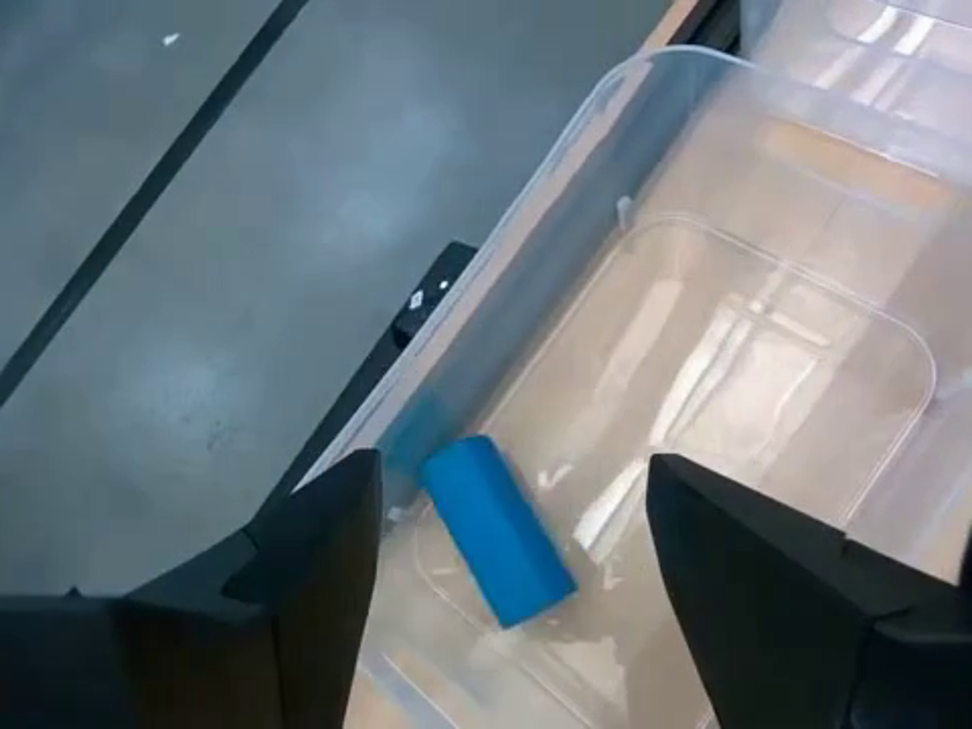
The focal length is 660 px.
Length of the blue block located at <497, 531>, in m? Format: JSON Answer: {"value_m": 0.063}
